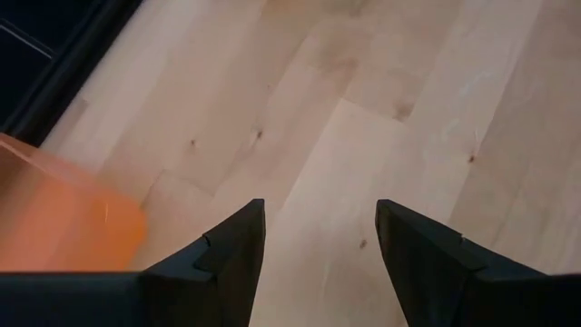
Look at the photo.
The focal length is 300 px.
the orange tray at pixel column 64, row 213 depth along approach from the jaw tips (centimetres): 10.0
the orange tray at pixel column 64, row 213 L/R of the gripper: left
